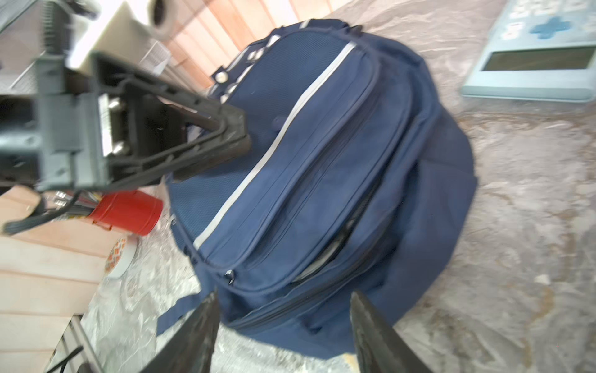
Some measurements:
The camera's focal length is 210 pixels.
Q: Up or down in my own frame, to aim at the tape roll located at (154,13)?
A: up
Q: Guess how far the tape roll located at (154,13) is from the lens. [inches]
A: 6.0
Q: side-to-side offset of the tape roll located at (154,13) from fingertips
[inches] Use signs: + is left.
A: 3.6
